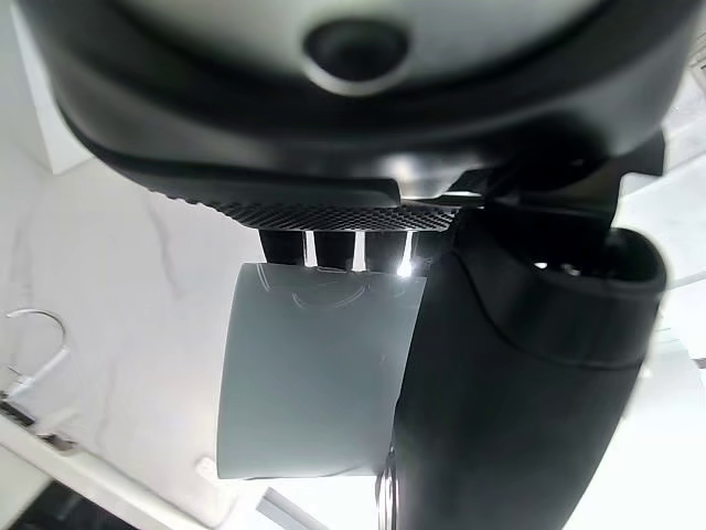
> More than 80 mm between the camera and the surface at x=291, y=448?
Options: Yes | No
Yes
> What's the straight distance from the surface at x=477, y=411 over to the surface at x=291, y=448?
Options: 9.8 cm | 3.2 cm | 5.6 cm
5.6 cm
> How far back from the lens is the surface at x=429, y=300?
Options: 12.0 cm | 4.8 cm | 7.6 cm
7.6 cm
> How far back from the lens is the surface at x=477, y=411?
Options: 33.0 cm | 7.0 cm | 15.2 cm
7.0 cm
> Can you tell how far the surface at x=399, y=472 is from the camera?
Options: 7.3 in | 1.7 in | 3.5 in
3.5 in
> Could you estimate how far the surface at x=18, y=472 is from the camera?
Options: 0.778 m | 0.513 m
0.778 m
